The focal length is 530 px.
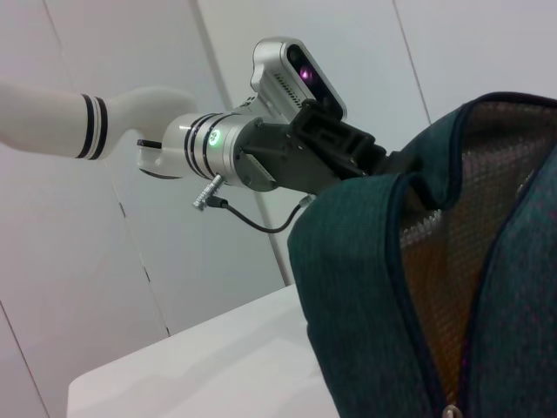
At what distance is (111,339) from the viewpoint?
1281 mm

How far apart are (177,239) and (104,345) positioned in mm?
304

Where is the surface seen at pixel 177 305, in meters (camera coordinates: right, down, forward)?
(-0.271, 0.238, 1.332)

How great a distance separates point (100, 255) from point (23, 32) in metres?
0.544

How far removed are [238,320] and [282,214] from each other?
0.577 metres

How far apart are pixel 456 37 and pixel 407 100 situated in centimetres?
12.7

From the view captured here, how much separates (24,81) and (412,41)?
0.930 meters

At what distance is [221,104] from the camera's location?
53.46 inches

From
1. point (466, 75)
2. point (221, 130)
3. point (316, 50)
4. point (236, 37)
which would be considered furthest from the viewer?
point (236, 37)

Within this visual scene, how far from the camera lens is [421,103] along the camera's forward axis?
0.729 m

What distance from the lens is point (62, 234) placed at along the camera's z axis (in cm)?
125.0

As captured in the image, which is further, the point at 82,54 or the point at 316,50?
the point at 82,54

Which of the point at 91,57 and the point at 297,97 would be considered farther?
the point at 91,57

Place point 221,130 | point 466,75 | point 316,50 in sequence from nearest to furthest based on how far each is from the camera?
point 221,130
point 466,75
point 316,50

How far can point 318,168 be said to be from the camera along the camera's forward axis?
0.320 metres

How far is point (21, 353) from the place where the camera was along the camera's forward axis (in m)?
1.220

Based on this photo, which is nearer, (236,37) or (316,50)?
(316,50)

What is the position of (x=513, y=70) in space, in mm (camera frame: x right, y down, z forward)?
(254, -155, 591)

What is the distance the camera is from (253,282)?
4.574ft

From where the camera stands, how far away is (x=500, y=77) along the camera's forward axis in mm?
608

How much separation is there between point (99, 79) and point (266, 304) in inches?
30.93

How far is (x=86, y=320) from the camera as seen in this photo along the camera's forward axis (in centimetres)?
126.4

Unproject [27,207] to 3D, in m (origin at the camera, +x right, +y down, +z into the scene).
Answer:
(-0.591, -0.007, 1.225)
